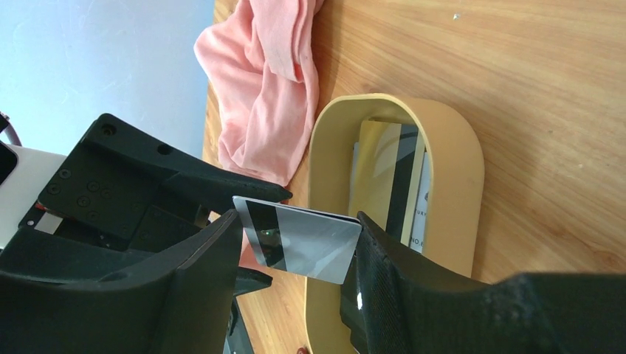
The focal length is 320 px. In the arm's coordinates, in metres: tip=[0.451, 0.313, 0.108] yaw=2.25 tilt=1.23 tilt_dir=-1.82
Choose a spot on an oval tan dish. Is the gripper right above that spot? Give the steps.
Oval tan dish: pixel (452, 147)
Going straight down, the gripper lands at: (297, 216)
Offset right in the picture ≈ 0.046 m
Offset up in the picture ≈ 0.032 m
Picture right, in the arm's axes = (cos(yaw), sin(yaw)) = (cos(2.25), sin(2.25)) = (-0.628, 0.778)
Picture up, in the arm's axes = (-sin(yaw), cos(yaw)) = (-0.778, -0.628)
Move = offset right × picture right + offset up × picture up = 0.046 × (-0.628, 0.778) + 0.032 × (-0.778, -0.628) = (-0.054, 0.016) m
Goal = tip + move = (0.451, 0.313) + (-0.054, 0.016) = (0.397, 0.329) m
Distance to move = √((-0.054)² + 0.016²) = 0.056 m
Lined up (within 0.02 m)? 0.056 ≥ 0.02, so no
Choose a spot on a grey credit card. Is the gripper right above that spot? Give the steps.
Grey credit card: pixel (303, 239)
Going straight down, the gripper lands at: (297, 216)
Offset right in the picture ≈ 0.002 m
Offset up in the picture ≈ -0.010 m
Picture right, in the arm's axes = (cos(yaw), sin(yaw)) = (cos(2.25), sin(2.25)) = (-0.628, 0.778)
Picture up, in the arm's axes = (-sin(yaw), cos(yaw)) = (-0.778, -0.628)
Move = offset right × picture right + offset up × picture up = 0.002 × (-0.628, 0.778) + (-0.010) × (-0.778, -0.628) = (0.007, 0.008) m
Goal = tip + move = (0.451, 0.313) + (0.007, 0.008) = (0.458, 0.321) m
Distance to move = √(0.007² + 0.008²) = 0.011 m
Lined up (within 0.02 m)? 0.011 < 0.02, so yes
